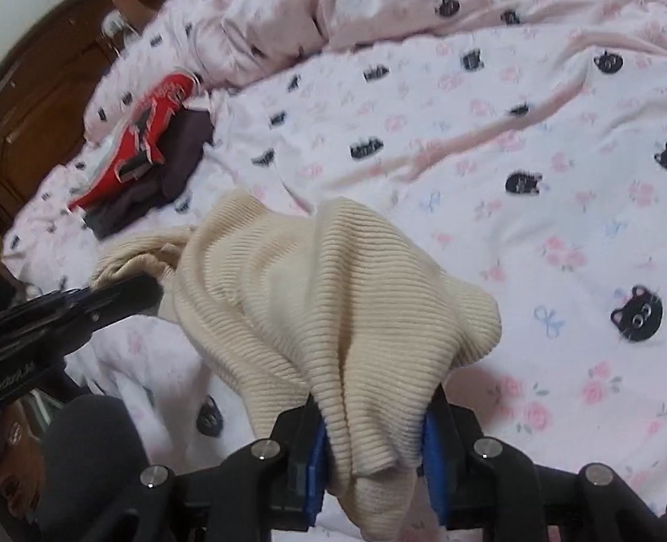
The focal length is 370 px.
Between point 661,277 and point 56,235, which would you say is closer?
point 661,277

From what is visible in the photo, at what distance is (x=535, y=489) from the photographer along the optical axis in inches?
2.22

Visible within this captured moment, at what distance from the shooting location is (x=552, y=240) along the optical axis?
198mm

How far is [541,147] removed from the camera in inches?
9.95

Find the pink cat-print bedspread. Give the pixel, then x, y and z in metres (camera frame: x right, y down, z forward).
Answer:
(598, 165), at (0.195, -0.082, 0.220)

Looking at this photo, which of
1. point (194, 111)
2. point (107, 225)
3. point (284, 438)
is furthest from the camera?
point (194, 111)

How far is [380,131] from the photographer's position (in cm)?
34.6

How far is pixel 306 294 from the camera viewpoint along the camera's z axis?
10.6 cm

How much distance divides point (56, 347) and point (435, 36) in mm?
502

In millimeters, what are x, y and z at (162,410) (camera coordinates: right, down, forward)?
(-137, 107, 259)

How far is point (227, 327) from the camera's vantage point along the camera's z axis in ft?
0.438

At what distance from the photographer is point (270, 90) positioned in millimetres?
561

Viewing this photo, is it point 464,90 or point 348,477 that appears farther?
point 464,90

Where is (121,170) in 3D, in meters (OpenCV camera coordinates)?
(-0.266, -0.124, 0.399)

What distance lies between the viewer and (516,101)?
297mm

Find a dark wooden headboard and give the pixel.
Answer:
(28,99)

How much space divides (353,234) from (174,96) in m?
0.486

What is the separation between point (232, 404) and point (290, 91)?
1.562 feet

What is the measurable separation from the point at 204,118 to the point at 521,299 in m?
0.524
